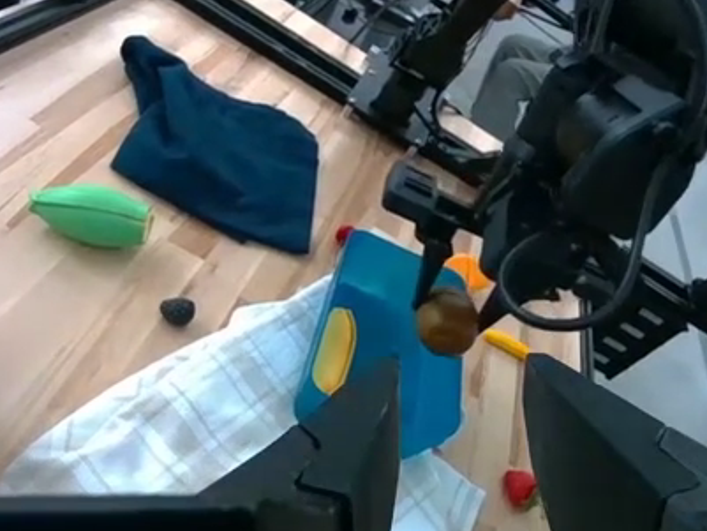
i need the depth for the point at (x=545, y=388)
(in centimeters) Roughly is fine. approx. 9 centimeters
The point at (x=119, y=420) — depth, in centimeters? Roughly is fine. approx. 41 centimeters
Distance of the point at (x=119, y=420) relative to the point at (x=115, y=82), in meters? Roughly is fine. approx. 0.42 meters
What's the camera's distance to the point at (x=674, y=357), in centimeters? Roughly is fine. approx. 261 centimeters
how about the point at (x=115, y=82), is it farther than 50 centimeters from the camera yes
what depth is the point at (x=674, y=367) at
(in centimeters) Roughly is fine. approx. 255 centimeters
